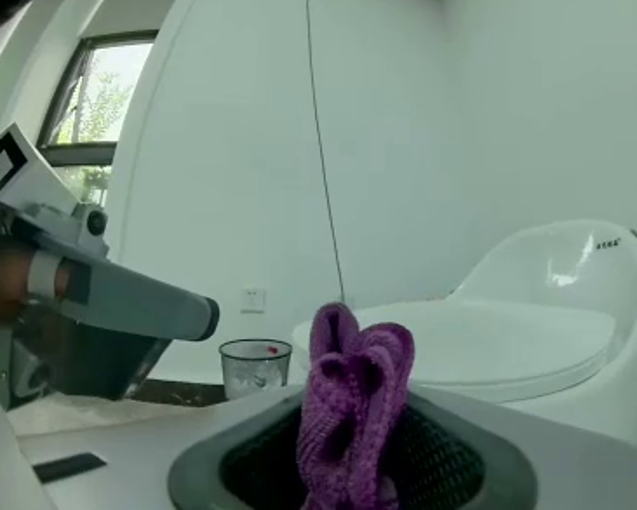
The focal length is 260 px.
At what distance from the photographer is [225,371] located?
2.551 ft

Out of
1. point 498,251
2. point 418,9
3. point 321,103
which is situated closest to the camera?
point 498,251

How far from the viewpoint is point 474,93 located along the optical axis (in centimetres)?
104.2

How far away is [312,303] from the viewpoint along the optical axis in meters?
0.99

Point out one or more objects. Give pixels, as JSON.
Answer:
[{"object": "purple cloth", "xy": [350, 460]}]

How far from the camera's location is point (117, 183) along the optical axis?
924 mm

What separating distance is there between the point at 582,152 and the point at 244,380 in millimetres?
1262

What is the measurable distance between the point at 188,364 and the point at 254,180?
0.74 m

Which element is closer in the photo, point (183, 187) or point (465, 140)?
point (183, 187)

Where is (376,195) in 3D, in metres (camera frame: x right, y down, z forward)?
(0.240, -0.247, 1.056)

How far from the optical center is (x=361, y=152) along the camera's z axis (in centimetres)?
106.4

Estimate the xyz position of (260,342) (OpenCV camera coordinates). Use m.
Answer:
(-0.215, 0.315, 0.931)

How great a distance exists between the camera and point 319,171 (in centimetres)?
103.4

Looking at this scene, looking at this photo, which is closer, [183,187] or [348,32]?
[183,187]

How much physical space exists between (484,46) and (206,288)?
5.511ft

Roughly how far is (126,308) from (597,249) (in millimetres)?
603

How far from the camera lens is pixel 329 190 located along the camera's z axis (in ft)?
3.39

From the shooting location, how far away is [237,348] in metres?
0.89
